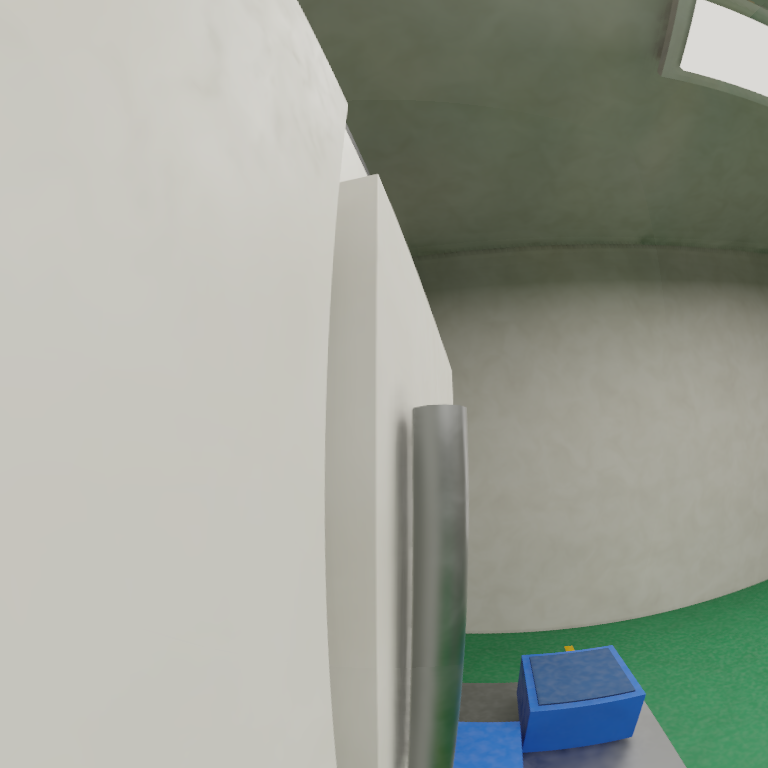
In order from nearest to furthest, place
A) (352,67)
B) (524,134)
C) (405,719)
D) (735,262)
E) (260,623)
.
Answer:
(260,623) → (405,719) → (352,67) → (524,134) → (735,262)

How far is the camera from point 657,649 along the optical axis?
2307 mm

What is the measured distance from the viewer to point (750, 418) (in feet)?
10.54

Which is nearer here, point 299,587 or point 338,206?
point 299,587

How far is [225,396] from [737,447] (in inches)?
230.89

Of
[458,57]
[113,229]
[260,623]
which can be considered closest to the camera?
[113,229]

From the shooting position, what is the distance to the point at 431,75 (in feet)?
7.20

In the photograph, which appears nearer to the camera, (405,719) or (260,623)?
(260,623)

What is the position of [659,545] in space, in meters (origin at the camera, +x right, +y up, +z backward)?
(3.488, -2.045, -3.325)

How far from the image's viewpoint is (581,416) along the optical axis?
399.6 centimetres

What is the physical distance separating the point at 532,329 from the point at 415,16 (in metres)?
3.78

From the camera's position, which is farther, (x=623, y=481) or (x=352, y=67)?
(x=623, y=481)

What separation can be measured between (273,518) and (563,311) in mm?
4943

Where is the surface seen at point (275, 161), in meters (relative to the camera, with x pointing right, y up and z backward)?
(-0.053, 0.110, -0.150)

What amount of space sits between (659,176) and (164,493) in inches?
192.38

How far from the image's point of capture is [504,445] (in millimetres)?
4188

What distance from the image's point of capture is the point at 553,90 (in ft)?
7.08

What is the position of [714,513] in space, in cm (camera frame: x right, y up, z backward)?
(438.3, -171.7, -315.0)

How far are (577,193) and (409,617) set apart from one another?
4.57m

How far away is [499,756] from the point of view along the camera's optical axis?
80.8cm

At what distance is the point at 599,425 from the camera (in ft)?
12.82

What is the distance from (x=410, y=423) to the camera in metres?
0.43

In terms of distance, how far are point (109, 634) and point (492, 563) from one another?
4.60 metres
